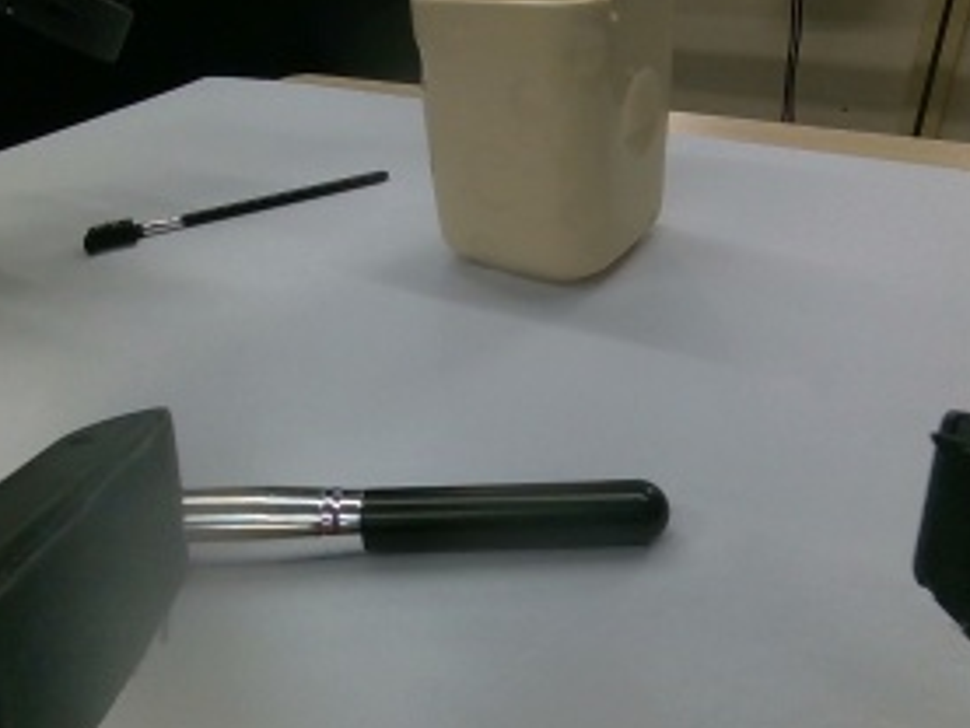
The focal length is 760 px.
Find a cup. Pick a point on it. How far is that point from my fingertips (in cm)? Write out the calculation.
Where the fingertips would meet: pixel (538, 426), depth ≈ 11.2 cm
Cup: pixel (544, 36), depth ≈ 25.3 cm
Ahead = object depth - fingertip depth = 25.3 - 11.2 = 14.1 cm
Right of the fingertips ≈ 1.3 cm
Down from the fingertips ≈ -12.2 cm
Straight-line distance = √(ahead² + right² + down²) = √(14.1² + 1.3² + (-12.2)²) = 18.7 cm
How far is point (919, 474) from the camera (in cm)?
21.2
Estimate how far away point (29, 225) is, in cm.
42.6
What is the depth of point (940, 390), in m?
0.24
